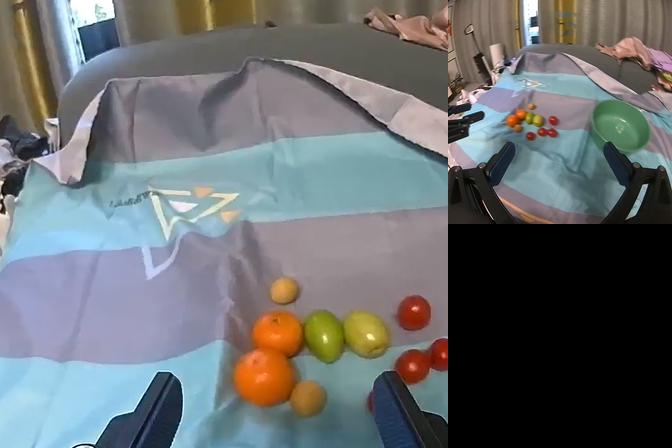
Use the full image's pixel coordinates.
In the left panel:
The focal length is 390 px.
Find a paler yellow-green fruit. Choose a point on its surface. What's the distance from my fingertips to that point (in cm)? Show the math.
Where the fingertips would meet: at (280, 378), depth ≈ 13.1 cm
Paler yellow-green fruit: at (366, 333), depth ≈ 30.9 cm
Forward = object depth - fingertip depth = 30.9 - 13.1 = 17.8 cm
Right of the fingertips ≈ 7.0 cm
Down from the fingertips ≈ 1.0 cm
Distance = √(forward² + right² + down²) = √(17.8² + 7.0² + 1.0²) = 19.2 cm
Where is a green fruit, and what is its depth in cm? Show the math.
Position in the image: (322, 336)
Edge pixels: (320, 310), (327, 363)
Size in the image = √((327 - 320)² + (363 - 310)²) = 53 px
Real size ≈ 4.5 cm
Depth = focal length · real size / size in the image = 390 · 4.5 / 53 = 33.1 cm
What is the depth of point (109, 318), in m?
0.367
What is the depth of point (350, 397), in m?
0.295
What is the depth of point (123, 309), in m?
0.376
